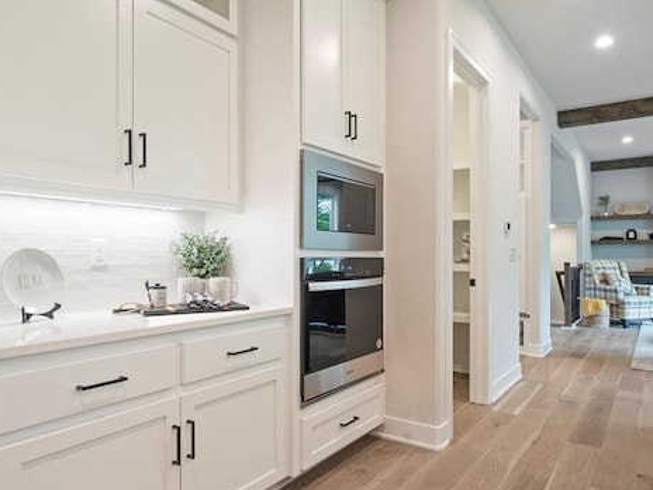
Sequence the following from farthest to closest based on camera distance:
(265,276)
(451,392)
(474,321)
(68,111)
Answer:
(474,321), (451,392), (265,276), (68,111)

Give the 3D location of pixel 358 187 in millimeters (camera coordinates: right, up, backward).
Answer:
(176, 304, -2474)

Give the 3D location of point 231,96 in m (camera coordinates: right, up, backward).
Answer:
(-0.44, 0.70, -2.24)

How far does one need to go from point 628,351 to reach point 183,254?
5.07 meters

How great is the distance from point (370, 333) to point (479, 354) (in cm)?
118

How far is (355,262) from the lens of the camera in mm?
2416

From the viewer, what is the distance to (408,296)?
261 cm

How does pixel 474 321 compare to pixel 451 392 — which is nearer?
pixel 451 392

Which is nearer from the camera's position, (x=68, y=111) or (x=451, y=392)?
(x=68, y=111)

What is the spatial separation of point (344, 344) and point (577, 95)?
4.55 meters

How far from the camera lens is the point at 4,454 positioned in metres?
1.27

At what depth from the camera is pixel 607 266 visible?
7070 mm

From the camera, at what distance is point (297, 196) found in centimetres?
209

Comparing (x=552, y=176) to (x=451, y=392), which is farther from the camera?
(x=552, y=176)

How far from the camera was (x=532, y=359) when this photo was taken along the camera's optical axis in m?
4.60

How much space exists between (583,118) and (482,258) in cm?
358

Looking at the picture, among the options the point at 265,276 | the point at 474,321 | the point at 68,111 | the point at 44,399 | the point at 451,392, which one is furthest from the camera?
the point at 474,321

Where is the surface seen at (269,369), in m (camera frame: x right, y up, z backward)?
(-0.23, -0.53, -1.97)

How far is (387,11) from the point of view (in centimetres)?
274

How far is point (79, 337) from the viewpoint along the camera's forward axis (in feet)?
4.59

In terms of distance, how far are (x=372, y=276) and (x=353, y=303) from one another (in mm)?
219

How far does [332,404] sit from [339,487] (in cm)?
37

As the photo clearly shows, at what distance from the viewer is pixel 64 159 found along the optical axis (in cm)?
171
